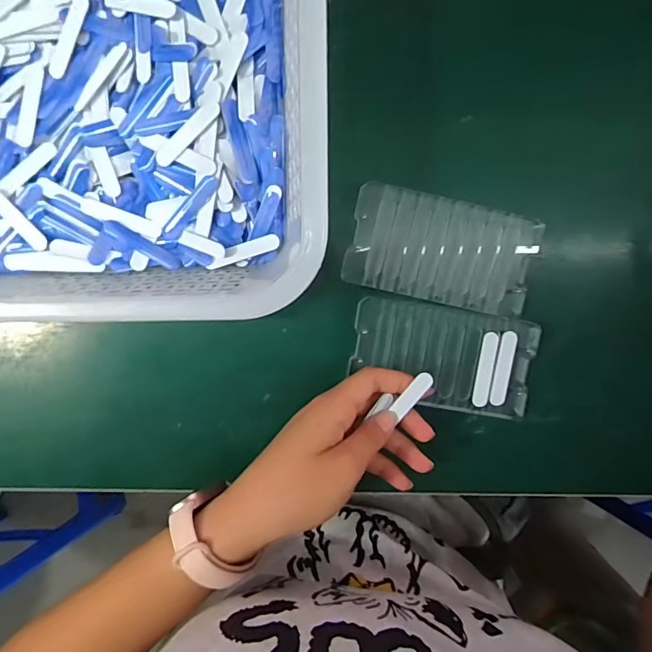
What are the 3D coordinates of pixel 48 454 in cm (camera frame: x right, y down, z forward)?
(-20.6, 9.5, 33.9)

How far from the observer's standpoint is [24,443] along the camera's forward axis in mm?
339

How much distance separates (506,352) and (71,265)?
29.2 centimetres

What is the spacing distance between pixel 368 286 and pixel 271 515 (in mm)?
155

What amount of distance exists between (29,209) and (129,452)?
7.03 inches

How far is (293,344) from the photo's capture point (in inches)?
12.72

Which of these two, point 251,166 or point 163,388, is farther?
point 163,388

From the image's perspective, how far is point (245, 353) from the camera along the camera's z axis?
1.075ft

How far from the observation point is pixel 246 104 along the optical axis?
0.281 m

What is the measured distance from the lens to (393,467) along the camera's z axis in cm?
29.8

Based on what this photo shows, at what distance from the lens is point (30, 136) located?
292 mm

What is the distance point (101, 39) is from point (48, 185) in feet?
0.318

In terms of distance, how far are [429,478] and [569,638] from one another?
44.9 centimetres

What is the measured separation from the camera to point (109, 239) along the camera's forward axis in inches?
11.58

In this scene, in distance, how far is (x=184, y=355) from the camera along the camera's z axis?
331 millimetres

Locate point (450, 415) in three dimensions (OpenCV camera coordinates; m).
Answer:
(0.090, 0.065, 0.329)

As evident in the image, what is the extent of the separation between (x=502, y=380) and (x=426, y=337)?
60 mm

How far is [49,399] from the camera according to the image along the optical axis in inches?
13.36

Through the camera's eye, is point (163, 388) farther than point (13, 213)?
Yes

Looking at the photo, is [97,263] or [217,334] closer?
[97,263]

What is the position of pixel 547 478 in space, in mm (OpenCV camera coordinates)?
(158, 109, 325)
